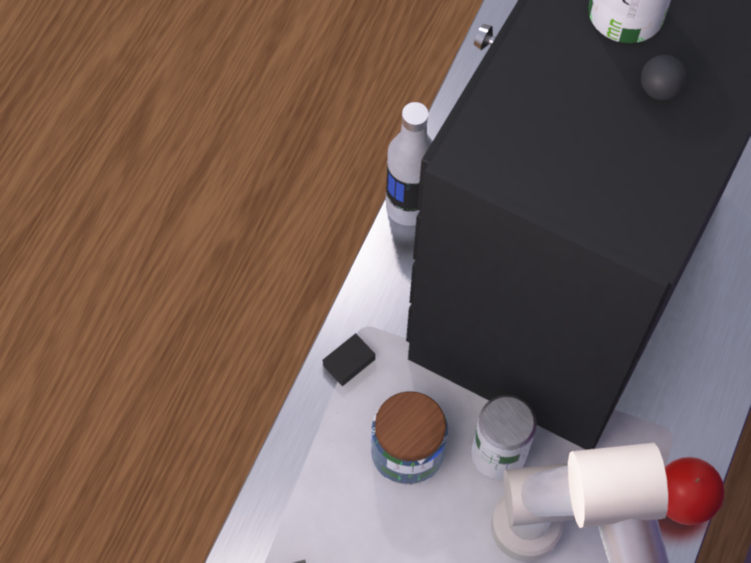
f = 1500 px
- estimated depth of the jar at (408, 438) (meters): 1.7
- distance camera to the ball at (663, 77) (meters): 1.4
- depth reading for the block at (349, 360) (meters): 1.8
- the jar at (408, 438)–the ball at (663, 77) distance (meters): 0.5
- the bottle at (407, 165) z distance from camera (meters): 1.8
